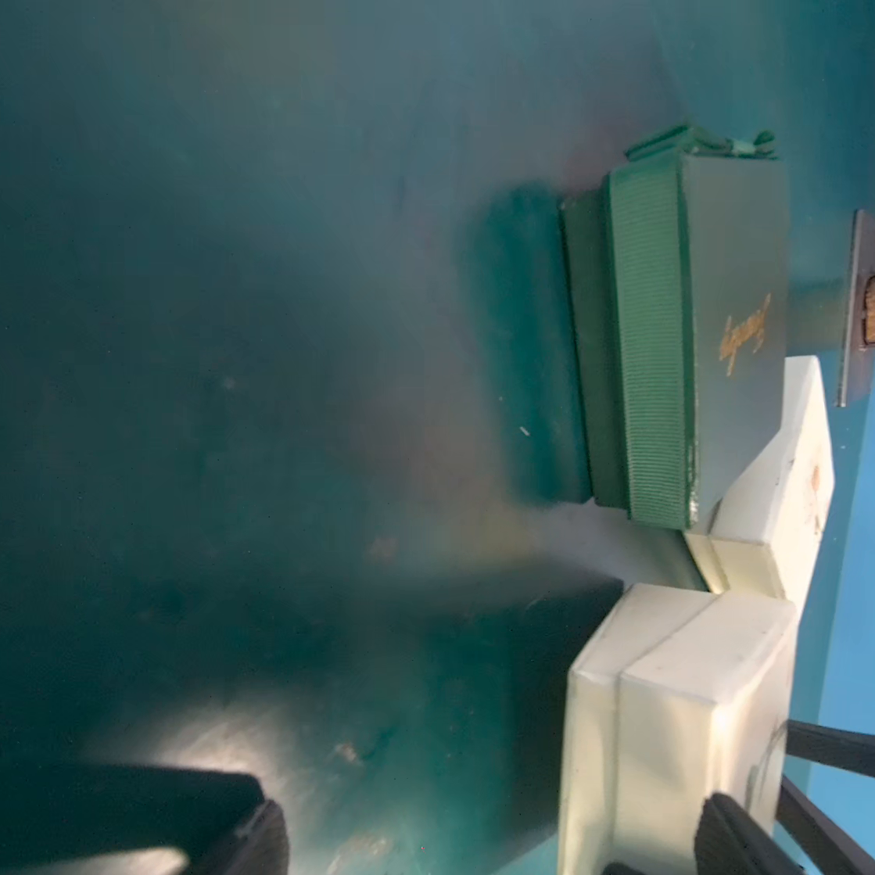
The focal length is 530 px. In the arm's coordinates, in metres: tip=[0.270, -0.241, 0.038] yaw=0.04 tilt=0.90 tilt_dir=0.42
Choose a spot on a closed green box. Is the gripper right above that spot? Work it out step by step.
Closed green box: at (650, 342)
Where the gripper would land: (395, 735)
Offset right in the picture ≈ 0.062 m
Offset up in the picture ≈ 0.079 m
Picture right, in the arm's axes = (cos(yaw), sin(yaw)) = (cos(0.04), sin(0.04)) = (0.999, 0.040)
Picture up, in the arm's axes = (-sin(yaw), cos(yaw)) = (-0.040, 0.999)
Move = offset right × picture right + offset up × picture up = 0.062 × (0.999, 0.040) + 0.079 × (-0.040, 0.999) = (0.059, 0.081) m
Goal = tip + move = (0.270, -0.241) + (0.059, 0.081) = (0.329, -0.160) m
Length of the move = √(0.059² + 0.081²) = 0.100 m
Lined up (within 0.02 m)? 0.100 ≥ 0.02, so no
